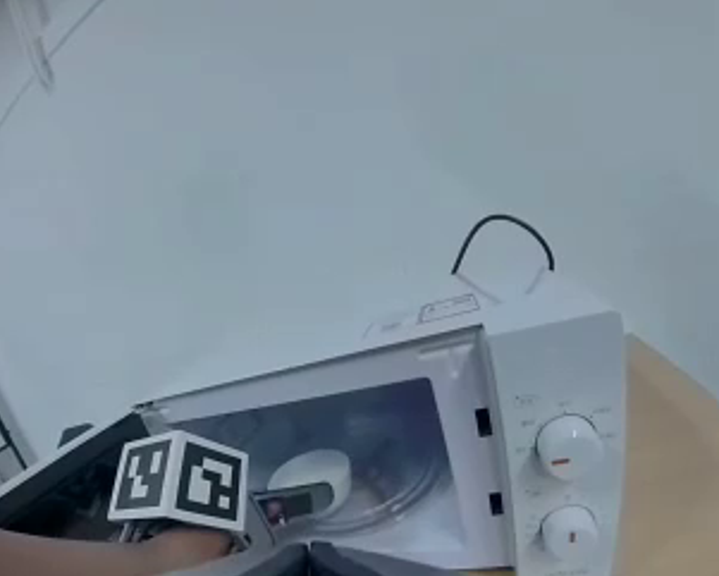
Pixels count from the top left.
pixel [314, 156] z distance from camera (centimeters) = 77.5
depth to pixel [249, 87] (centimeters) = 77.4
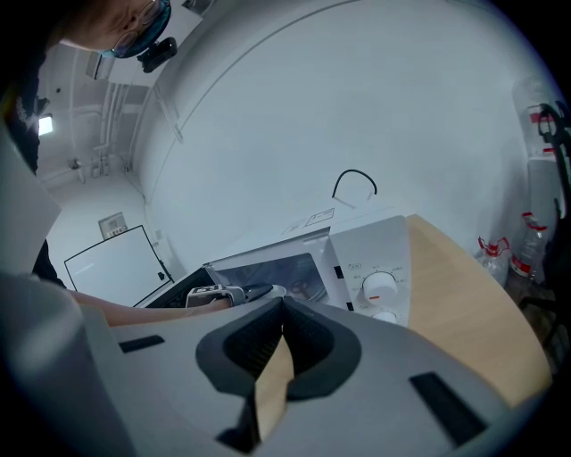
pixel [302, 120] z distance from camera (centimeters) = 56.1
depth to the control panel at [379, 278] (centimeters) = 12.3
